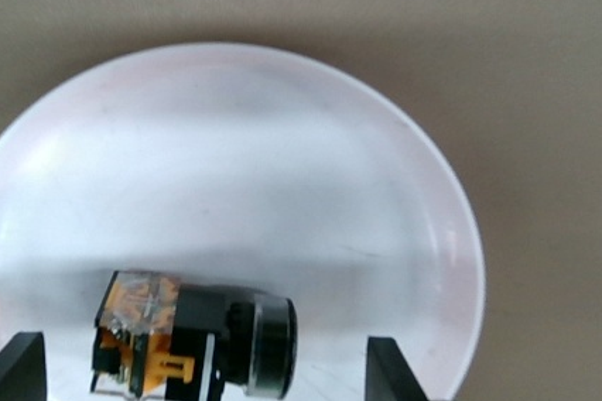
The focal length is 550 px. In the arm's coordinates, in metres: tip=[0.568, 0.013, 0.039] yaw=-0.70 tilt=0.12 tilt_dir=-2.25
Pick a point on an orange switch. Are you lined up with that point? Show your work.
Orange switch: pixel (194, 346)
Going straight down, the gripper lands at: (212, 326)
Offset right in the picture ≈ -0.006 m
Offset up in the picture ≈ -0.005 m
Picture right, in the arm's axes = (cos(yaw), sin(yaw)) = (cos(-0.70), sin(-0.70)) = (0.765, -0.644)
Picture up, in the arm's axes = (-sin(yaw), cos(yaw)) = (0.644, 0.765)
Move = offset right * picture right + offset up * picture up = -0.006 * (0.765, -0.644) + (-0.005) * (0.644, 0.765) = (-0.008, 0.000) m
Target = tip + move = (0.568, 0.013) + (-0.008, 0.000) = (0.560, 0.013) m
Length of the move = sqrt((-0.008)^2 + 0.000^2) = 0.008 m
Lined up (within 0.02 m)? 0.008 < 0.02, so yes
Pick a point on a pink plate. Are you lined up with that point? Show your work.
Pink plate: pixel (215, 148)
Going straight down, the gripper lands at: (212, 326)
Offset right in the picture ≈ 0.000 m
Offset up in the picture ≈ 0.052 m
Picture right, in the arm's axes = (cos(yaw), sin(yaw)) = (cos(-0.70), sin(-0.70)) = (0.765, -0.644)
Picture up, in the arm's axes = (-sin(yaw), cos(yaw)) = (0.644, 0.765)
Move = offset right * picture right + offset up * picture up = 0.000 * (0.765, -0.644) + 0.052 * (0.644, 0.765) = (0.033, 0.040) m
Target = tip + move = (0.568, 0.013) + (0.033, 0.040) = (0.601, 0.053) m
Length of the move = sqrt(0.033^2 + 0.040^2) = 0.052 m
Lined up (within 0.02 m)? 0.052 >= 0.02, so no
